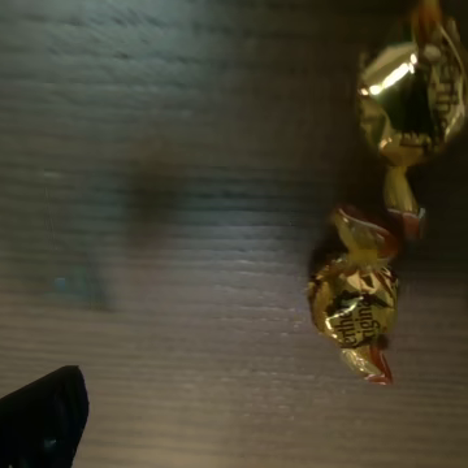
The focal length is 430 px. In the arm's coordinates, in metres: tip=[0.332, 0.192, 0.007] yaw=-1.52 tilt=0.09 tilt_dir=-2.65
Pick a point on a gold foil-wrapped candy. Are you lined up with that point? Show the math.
Gold foil-wrapped candy: at (352, 285)
Where the gripper would land: (291, 312)
Offset right in the picture ≈ 0.014 m
Offset up in the picture ≈ 0.017 m
Picture right, in the arm's axes = (cos(yaw), sin(yaw)) = (cos(-1.52), sin(-1.52)) = (0.051, -0.999)
Picture up, in the arm's axes = (-sin(yaw), cos(yaw)) = (0.999, 0.051)
Move = offset right × picture right + offset up × picture up = 0.014 × (0.051, -0.999) + 0.017 × (0.999, 0.051) = (0.018, -0.013) m
Target = tip + move = (0.332, 0.192) + (0.018, -0.013) = (0.350, 0.179) m
Distance to move = √(0.018² + (-0.013)²) = 0.022 m
Lined up (within 0.02 m)? 0.022 ≥ 0.02, so no
